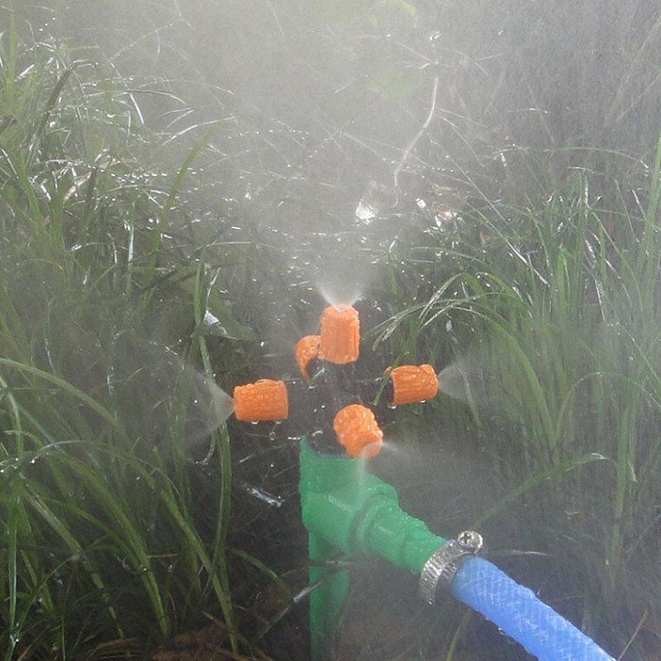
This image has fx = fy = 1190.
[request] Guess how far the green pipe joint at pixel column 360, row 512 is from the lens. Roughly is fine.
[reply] Roughly 479 mm.
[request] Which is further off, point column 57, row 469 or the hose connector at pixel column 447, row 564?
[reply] Point column 57, row 469.
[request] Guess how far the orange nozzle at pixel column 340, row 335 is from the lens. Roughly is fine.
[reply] Roughly 454 mm.
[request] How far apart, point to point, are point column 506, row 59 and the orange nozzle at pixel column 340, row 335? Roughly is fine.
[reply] Roughly 213 mm.
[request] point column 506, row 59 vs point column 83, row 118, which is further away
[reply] Point column 83, row 118.
